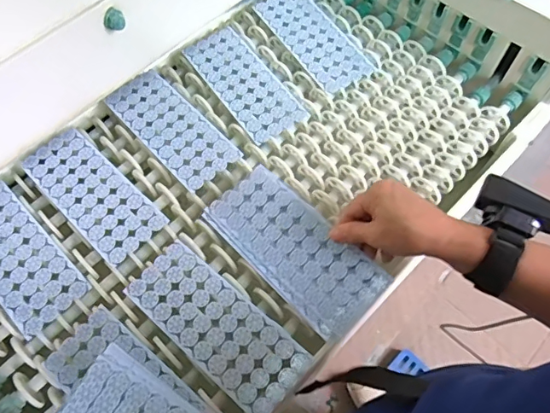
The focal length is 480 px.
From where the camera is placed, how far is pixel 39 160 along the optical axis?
573mm

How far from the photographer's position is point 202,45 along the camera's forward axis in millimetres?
664

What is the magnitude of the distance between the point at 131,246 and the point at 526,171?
1.57m

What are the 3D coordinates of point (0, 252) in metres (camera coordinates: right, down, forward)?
(-0.305, 0.051, 0.516)

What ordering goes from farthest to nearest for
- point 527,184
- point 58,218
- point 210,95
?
point 527,184
point 210,95
point 58,218

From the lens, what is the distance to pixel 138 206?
54.4 cm

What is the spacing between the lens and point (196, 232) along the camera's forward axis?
21.62 inches

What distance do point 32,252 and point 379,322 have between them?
1.19 m

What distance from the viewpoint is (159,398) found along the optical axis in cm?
38.8

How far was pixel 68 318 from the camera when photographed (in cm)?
49.6

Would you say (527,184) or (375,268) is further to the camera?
(527,184)

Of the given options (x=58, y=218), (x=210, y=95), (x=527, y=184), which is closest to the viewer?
(x=58, y=218)

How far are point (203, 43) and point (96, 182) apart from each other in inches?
9.93

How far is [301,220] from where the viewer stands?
522 millimetres

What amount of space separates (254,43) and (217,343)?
419 mm

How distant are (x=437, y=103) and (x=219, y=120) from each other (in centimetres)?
28.5

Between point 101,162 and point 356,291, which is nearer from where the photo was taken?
point 356,291

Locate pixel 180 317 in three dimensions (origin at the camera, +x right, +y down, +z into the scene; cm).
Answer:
(-9.7, 11.3, 48.4)

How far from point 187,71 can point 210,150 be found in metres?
0.14

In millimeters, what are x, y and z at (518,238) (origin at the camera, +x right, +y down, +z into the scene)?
(209, 28, 423)

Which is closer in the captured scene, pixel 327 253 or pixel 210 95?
pixel 327 253

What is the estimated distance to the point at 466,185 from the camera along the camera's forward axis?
599 millimetres

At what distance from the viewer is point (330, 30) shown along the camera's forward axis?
26.67 inches
